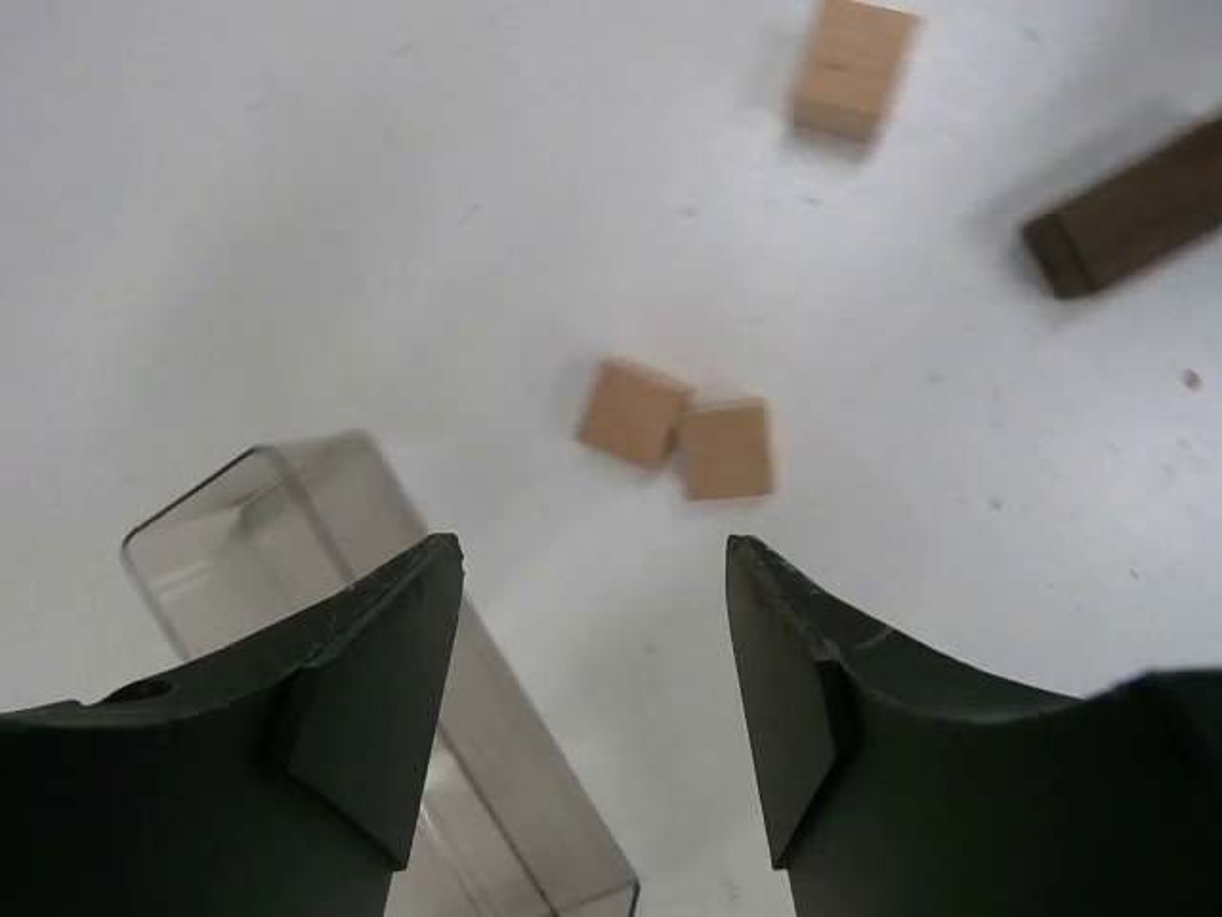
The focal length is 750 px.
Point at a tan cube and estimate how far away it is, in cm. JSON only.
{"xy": [722, 438], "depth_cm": 24.4}
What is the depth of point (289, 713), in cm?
7.4
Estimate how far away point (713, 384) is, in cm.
27.1
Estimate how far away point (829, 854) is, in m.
0.08
